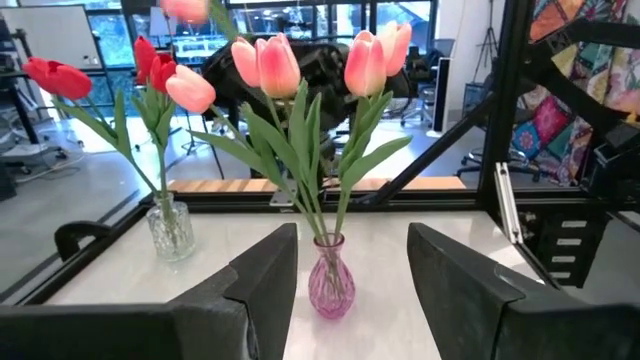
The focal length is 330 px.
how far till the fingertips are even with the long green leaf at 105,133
32.2 centimetres
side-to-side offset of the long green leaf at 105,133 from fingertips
Left by 29.8 centimetres
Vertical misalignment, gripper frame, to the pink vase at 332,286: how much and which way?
Down by 20.0 centimetres
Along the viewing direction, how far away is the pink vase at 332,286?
39.8 centimetres
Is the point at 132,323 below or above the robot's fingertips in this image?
Below
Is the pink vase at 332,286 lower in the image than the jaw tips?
Yes
